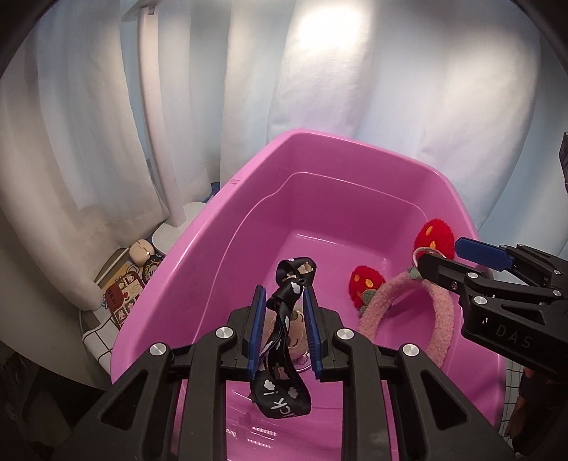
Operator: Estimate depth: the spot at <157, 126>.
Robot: 234mm
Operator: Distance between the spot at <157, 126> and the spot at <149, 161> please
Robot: 71mm
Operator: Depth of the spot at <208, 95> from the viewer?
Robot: 319mm
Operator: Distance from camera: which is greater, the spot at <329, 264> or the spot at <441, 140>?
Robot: The spot at <329, 264>
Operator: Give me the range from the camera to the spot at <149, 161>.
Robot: 282mm
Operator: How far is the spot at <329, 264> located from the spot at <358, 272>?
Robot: 58mm
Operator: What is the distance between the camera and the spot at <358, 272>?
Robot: 313mm
